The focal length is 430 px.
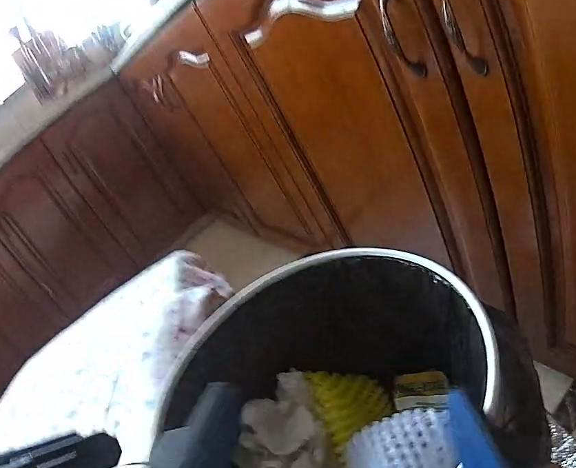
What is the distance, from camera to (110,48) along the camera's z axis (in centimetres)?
166.4

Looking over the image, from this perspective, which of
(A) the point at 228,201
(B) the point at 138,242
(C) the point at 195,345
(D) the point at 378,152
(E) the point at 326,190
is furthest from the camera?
(B) the point at 138,242

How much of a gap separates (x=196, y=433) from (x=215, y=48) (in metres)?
0.741

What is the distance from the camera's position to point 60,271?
1.441m

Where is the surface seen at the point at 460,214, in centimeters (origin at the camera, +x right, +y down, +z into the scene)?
(21.6, -2.8, 50.5)

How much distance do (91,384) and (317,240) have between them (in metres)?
0.679

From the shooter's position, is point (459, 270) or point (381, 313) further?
point (459, 270)

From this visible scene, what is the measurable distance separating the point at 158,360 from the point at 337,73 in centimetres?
39.6

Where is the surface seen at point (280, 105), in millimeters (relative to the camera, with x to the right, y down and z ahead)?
(-15, -214, 684)

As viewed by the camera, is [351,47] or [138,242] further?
[138,242]

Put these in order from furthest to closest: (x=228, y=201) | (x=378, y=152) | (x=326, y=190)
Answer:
(x=228, y=201), (x=326, y=190), (x=378, y=152)

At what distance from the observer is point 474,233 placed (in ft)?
1.656

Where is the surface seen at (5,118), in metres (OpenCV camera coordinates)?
(-1.290, -0.554, 1.564)

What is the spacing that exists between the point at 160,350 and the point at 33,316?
139.0 centimetres

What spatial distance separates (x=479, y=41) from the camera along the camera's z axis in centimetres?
32.3

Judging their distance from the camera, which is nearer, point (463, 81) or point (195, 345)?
point (195, 345)

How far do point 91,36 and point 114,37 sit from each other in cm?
10.7

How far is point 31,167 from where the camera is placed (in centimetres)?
131.6

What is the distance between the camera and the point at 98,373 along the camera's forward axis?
0.365 meters

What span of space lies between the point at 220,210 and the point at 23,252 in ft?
2.538

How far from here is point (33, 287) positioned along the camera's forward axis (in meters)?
1.392

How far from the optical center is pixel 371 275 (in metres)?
0.266

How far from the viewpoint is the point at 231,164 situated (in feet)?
3.546
